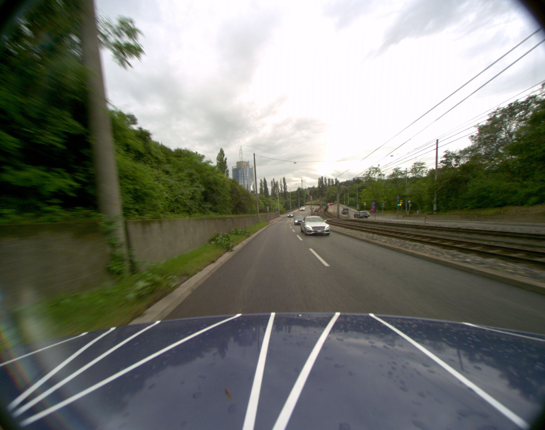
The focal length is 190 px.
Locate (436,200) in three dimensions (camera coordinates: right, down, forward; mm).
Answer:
(25506, -2561, 29947)

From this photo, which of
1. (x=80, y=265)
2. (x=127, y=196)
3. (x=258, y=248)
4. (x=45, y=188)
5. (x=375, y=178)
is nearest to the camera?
(x=80, y=265)

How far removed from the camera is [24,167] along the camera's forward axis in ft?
13.0

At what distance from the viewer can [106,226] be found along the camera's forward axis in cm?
386

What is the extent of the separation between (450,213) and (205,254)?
112 feet

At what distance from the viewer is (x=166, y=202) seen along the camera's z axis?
27.1 ft

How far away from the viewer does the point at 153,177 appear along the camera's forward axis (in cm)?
851

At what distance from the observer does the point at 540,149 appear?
53.8ft

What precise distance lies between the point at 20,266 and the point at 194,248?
513 centimetres

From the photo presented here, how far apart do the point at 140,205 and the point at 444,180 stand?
37.5m

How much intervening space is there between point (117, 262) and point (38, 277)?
125 centimetres

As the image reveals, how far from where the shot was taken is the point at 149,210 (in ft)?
22.1

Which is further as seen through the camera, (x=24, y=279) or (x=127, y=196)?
(x=127, y=196)

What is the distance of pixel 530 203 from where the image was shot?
18.4 m

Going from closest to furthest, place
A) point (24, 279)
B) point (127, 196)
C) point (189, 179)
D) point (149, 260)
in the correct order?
point (24, 279) → point (149, 260) → point (127, 196) → point (189, 179)

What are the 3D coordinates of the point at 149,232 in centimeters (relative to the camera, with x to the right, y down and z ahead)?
(-334, 41, 515)

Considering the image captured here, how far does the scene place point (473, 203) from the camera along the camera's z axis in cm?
2415

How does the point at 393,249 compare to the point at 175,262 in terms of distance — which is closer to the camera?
the point at 175,262

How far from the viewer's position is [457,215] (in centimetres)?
2535

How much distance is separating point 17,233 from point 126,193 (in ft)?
8.97

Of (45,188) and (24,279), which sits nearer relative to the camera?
(24,279)

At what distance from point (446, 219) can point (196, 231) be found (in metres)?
33.4

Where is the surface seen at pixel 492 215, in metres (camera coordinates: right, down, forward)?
(23.71, -0.15, 20.77)
